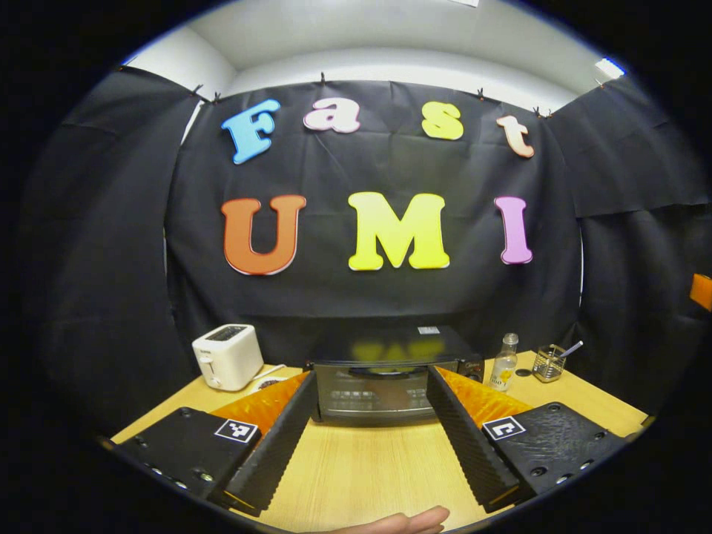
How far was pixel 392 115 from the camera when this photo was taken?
754 millimetres

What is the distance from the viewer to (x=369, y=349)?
0.421 meters

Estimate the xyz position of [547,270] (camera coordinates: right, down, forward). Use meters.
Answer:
(0.752, 0.011, 0.711)

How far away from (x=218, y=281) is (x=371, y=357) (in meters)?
0.616

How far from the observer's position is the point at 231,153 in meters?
0.720

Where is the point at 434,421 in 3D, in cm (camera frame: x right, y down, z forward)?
(15.9, 37.1, 37.9)

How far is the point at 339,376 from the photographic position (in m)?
0.362

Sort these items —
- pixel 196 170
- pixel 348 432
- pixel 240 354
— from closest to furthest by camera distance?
pixel 348 432 → pixel 240 354 → pixel 196 170

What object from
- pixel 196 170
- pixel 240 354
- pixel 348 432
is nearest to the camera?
pixel 348 432

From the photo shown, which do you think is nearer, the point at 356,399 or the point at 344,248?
the point at 356,399

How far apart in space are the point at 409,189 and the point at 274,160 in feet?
1.634

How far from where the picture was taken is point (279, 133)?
0.738 metres

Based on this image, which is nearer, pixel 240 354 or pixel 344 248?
pixel 240 354

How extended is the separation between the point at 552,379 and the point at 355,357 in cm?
51.9

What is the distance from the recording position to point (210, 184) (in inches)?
27.80

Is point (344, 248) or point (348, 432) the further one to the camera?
point (344, 248)

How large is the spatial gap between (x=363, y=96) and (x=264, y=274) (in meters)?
0.887

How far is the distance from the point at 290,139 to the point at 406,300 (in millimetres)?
773

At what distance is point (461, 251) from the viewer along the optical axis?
0.729 meters

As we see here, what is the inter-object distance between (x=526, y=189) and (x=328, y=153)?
801 mm

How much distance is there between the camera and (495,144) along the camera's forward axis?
766 millimetres

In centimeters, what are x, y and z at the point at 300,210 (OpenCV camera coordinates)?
(-18.6, -21.2, 74.7)

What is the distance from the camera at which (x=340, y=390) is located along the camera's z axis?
1.208ft
